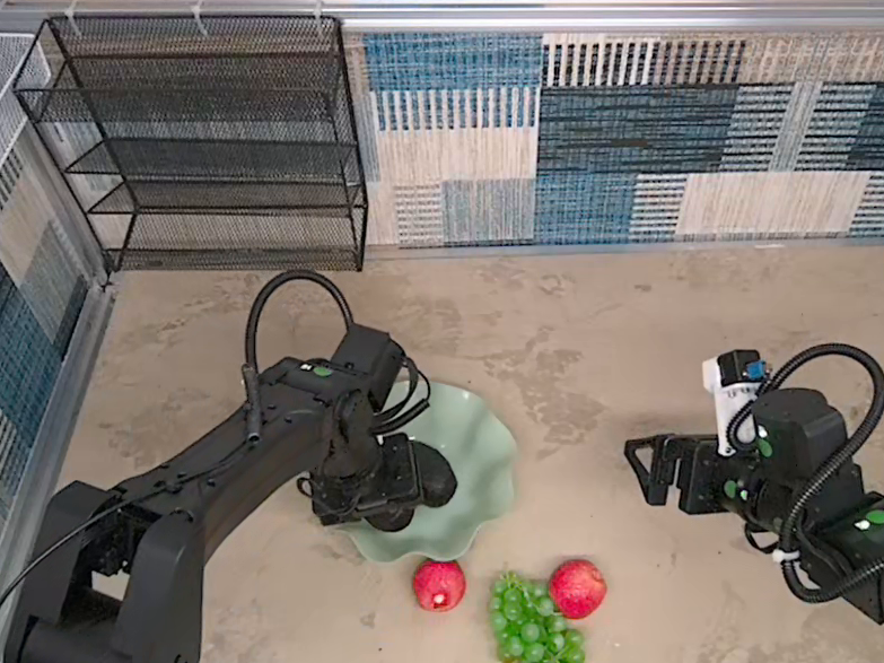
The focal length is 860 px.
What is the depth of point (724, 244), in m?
1.269
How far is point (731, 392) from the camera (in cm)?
77.0
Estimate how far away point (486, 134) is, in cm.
113.5
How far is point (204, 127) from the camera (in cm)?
111.7
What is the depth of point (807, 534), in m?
0.641
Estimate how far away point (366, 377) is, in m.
0.749
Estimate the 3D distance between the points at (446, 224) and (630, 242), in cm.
27.8
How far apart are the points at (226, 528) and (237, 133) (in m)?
0.700
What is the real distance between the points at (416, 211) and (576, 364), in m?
0.324
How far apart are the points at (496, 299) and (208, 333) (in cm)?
39.2
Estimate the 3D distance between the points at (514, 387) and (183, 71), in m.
0.565
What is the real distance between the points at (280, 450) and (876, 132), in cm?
92.3
